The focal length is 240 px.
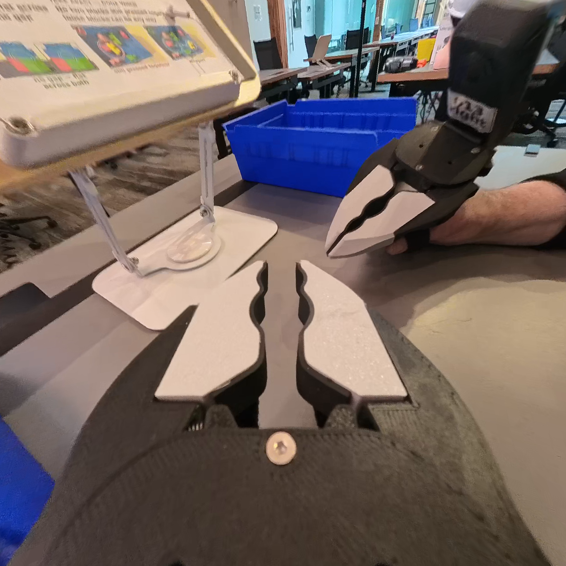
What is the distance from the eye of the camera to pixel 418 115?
257.9 cm

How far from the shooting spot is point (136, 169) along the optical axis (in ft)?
10.121

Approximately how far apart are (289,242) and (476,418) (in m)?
0.257

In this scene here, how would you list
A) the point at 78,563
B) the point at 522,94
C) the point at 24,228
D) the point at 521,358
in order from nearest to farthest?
the point at 78,563
the point at 522,94
the point at 521,358
the point at 24,228

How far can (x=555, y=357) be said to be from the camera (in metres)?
0.187

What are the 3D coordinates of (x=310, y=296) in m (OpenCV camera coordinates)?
(0.012, 0.006, 0.098)

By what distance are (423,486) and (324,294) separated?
0.065 metres

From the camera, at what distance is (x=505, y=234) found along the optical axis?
0.255 m

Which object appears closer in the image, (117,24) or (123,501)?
(123,501)

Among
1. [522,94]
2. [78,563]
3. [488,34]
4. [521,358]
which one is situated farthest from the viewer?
[521,358]

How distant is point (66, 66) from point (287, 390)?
0.296 meters

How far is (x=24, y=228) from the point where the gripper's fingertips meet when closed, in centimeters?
322.2

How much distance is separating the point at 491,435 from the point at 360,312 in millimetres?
157

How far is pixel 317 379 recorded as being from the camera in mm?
67

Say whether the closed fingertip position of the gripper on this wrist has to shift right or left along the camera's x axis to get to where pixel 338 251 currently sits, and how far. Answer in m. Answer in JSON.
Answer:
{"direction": "right", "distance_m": 0.049}

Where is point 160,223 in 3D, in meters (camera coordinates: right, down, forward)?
(-0.211, -0.102, 0.409)

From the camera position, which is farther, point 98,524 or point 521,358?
point 521,358

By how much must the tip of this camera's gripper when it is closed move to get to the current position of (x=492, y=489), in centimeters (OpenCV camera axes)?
(4.1, 5.1, -9.6)

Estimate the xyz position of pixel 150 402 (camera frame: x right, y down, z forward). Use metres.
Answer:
(-0.034, 0.031, 0.061)

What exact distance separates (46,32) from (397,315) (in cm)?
36.0

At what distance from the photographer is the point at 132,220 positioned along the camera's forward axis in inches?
16.98

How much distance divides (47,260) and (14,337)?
0.511 ft

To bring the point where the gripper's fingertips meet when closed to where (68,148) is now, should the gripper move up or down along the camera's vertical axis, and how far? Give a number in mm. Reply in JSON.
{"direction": "up", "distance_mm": 81}

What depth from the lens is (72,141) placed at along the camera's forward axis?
160mm

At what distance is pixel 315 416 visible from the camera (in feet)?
0.581

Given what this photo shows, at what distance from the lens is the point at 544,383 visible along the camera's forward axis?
17.5cm
